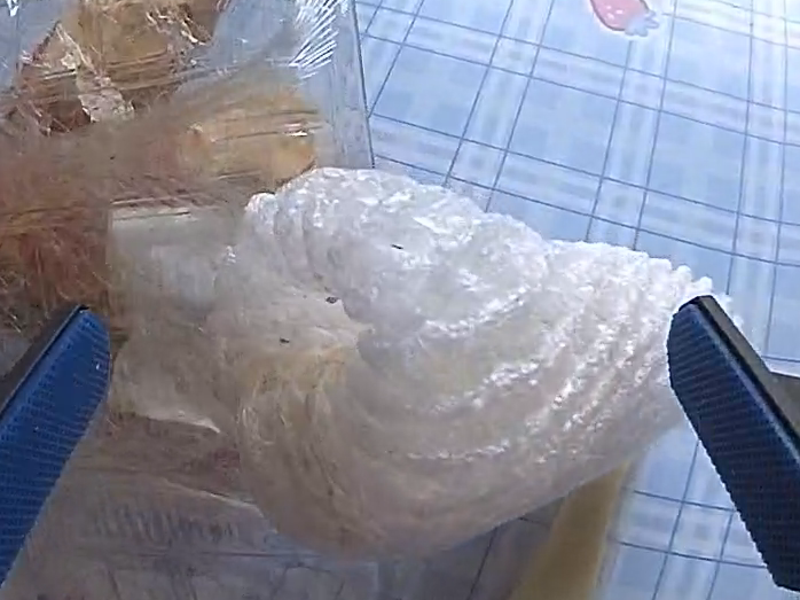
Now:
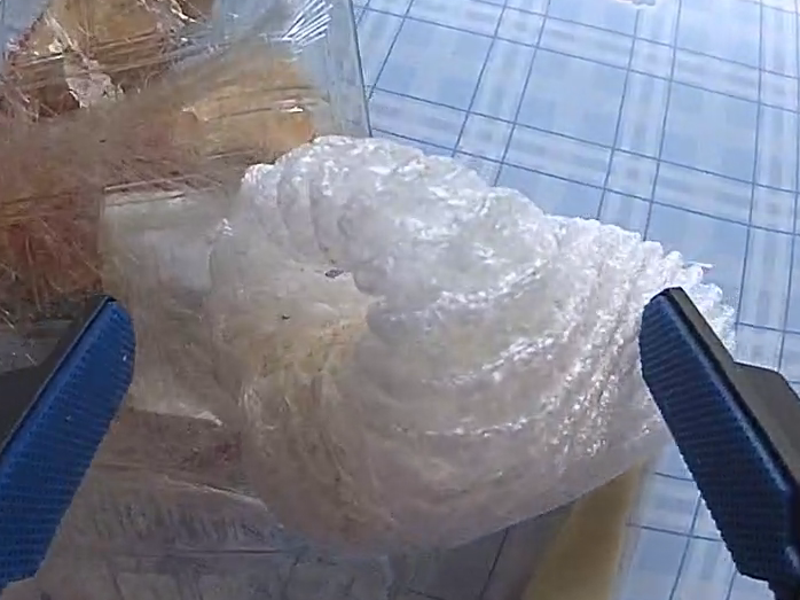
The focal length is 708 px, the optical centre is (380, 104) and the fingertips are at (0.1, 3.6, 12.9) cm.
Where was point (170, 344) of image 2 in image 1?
[171, 355]
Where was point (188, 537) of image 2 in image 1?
[184, 540]
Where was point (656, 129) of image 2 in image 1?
[644, 158]
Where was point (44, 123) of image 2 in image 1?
[55, 137]
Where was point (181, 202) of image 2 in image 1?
[187, 219]
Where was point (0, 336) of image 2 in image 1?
[8, 340]
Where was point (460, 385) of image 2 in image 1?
[441, 412]
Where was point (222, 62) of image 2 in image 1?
[230, 85]
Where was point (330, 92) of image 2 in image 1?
[334, 116]
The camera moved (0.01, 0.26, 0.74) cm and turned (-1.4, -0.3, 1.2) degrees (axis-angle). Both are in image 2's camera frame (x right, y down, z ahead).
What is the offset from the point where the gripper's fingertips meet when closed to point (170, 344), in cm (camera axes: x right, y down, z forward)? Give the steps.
Match in image 1: (171, 355)
Lens distortion: large, but it has little effect on this depth
Corrected for the turn = (171, 355) rotated by (1.4, 0.3, -1.2) degrees = (182, 340)
Disparity in x = 182 − 170 = 12 px
Pixels from centre = 182 − 380 = -198 px
Depth = (focal length × move right − pixels from centre × move ahead) ÷ disparity = (708 × 0.01 − (-198) × 0.74) ÷ 12 = (7.08 − (-146.52)) ÷ 12 = 153.6 ÷ 12 = 12.8 cm
Right of the camera ≈ -4.1 cm
Down from the camera ≈ 4.7 cm
Offset = (right, down, depth) − fingertips = (-4.1, 4.7, 12.8) − (0.1, 3.6, 12.9) = (-4.2, 1.1, -0.1) cm
If I closed now, would that point be between the fingertips? maybe
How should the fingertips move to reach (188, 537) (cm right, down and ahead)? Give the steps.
Match in image 1: (184, 540)
Lens distortion: too large to triangulate
Depth ≈ 13.4 cm
Right of the camera ≈ -4.3 cm
Down from the camera ≈ 9.8 cm
Offset = (right, down, depth) − fingertips = (-4.3, 9.8, 13.4) − (0.1, 3.6, 12.9) = (-4.4, 6.2, 0.5) cm
If I closed now, would that point be between the fingertips? no
